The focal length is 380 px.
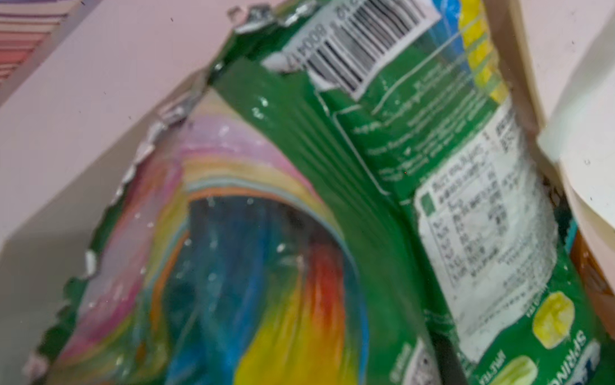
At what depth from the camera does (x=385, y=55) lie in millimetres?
78

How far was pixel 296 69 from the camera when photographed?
80mm

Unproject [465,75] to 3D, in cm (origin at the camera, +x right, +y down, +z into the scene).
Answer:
(3.8, -2.6, 8.3)

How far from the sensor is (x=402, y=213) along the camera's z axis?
87 mm

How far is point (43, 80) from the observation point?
44.3 cm

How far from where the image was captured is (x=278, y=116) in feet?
0.257

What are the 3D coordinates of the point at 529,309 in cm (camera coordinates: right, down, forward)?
(6.7, 3.3, 10.5)

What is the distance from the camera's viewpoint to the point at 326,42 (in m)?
0.078

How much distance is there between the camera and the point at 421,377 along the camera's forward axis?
72mm

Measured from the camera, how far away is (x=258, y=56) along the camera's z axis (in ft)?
0.267

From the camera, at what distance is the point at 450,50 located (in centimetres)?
8.0

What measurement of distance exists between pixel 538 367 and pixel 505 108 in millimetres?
73

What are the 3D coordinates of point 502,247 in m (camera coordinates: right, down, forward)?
(0.054, 0.014, 0.096)
